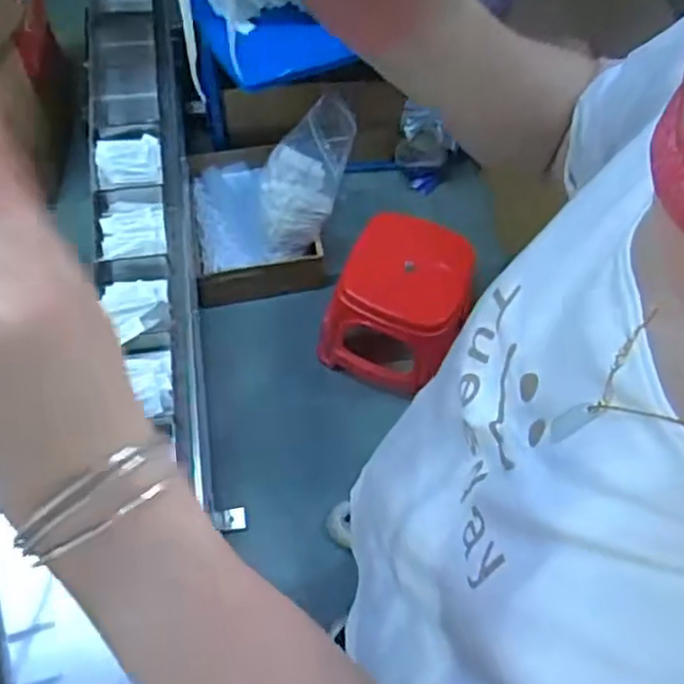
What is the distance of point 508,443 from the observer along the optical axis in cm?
30.4

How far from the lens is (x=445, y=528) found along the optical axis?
0.340 m

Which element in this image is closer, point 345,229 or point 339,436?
point 339,436

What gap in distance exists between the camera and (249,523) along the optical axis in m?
1.349

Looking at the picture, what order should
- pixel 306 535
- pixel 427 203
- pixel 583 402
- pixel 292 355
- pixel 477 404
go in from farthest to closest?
1. pixel 427 203
2. pixel 292 355
3. pixel 306 535
4. pixel 477 404
5. pixel 583 402

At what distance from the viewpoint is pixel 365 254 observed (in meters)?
1.334

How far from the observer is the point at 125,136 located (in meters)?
1.321

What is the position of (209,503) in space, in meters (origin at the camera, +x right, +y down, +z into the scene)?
(-0.258, 0.314, 1.330)

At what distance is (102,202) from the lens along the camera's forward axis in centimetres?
127.0

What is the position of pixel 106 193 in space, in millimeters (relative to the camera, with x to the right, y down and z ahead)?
(-438, -277, 1272)

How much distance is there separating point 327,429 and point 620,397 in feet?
4.064

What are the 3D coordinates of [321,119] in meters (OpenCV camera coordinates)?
(-0.043, -0.466, 1.426)

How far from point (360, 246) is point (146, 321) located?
1.450 ft

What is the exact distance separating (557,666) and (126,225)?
1.169 meters

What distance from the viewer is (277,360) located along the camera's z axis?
1498 mm

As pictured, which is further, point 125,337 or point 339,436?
point 339,436

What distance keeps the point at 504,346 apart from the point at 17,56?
1.403 m

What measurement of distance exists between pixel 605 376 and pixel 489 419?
0.288 feet

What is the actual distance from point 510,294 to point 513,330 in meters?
0.025

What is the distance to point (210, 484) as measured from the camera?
1359 mm

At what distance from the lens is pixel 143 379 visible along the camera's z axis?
43.63 inches

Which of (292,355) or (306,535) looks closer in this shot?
(306,535)

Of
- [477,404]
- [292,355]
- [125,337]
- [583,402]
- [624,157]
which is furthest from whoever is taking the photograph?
[292,355]
